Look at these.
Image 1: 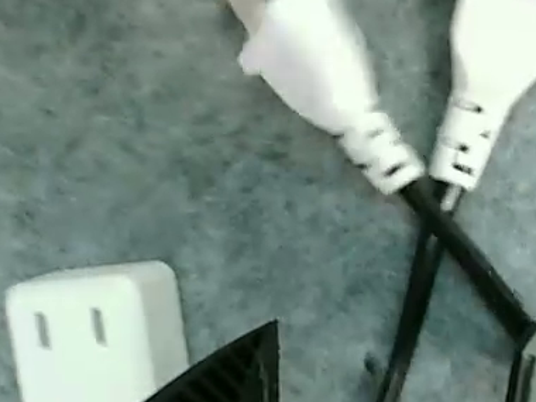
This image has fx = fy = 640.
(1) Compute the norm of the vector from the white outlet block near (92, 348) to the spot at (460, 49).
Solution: 8.9 centimeters
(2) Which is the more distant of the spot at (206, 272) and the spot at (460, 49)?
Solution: the spot at (206, 272)
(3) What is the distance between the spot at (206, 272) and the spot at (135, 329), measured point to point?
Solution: 2.2 centimeters
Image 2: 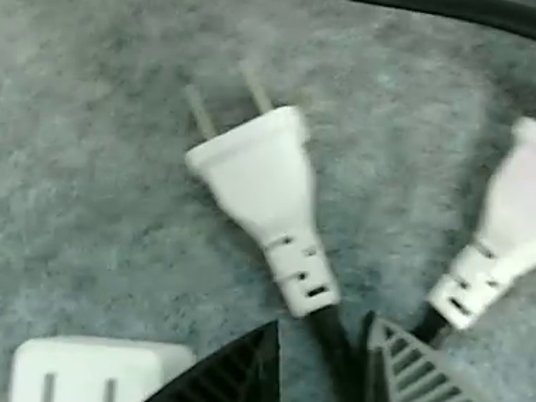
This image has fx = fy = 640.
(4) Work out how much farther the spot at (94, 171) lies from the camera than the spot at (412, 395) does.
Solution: 7.8 centimeters
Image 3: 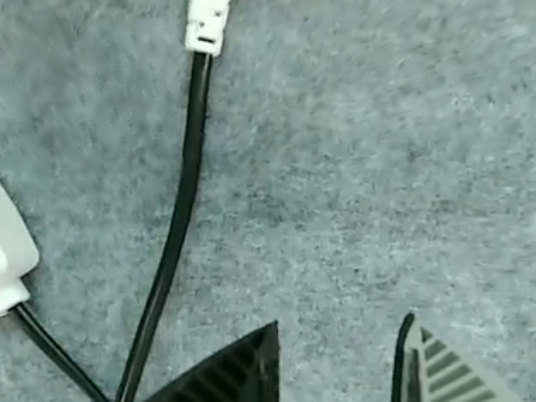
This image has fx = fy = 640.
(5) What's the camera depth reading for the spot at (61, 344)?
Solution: 17.9 centimeters
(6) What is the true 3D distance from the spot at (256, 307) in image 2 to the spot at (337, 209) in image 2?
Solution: 3.4 centimeters
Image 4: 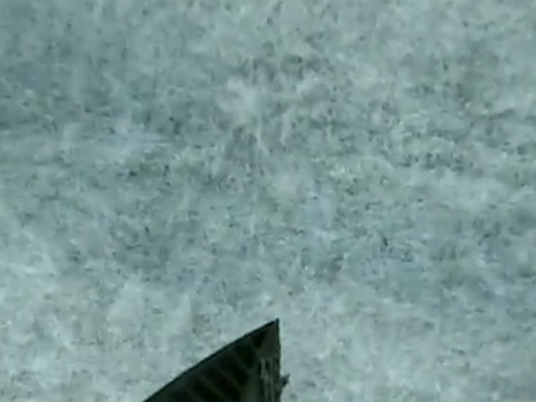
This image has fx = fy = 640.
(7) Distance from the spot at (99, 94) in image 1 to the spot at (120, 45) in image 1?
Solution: 1.1 centimeters
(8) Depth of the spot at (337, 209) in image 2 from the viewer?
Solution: 16.5 centimeters
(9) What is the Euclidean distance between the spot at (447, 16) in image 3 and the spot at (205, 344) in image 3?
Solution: 10.3 centimeters
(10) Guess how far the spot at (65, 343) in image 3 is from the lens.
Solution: 17.9 centimeters
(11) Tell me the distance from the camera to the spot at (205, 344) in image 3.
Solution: 17.1 centimeters
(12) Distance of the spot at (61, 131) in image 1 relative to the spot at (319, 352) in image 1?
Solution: 7.4 centimeters
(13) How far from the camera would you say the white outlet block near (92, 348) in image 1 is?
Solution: 12.7 centimeters
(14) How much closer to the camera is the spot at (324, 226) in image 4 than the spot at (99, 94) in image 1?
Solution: 2.0 centimeters
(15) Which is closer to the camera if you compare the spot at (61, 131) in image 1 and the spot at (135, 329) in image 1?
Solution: the spot at (135, 329) in image 1
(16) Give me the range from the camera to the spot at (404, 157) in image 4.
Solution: 11.7 centimeters
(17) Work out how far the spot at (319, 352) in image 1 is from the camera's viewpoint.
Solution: 13.5 centimeters
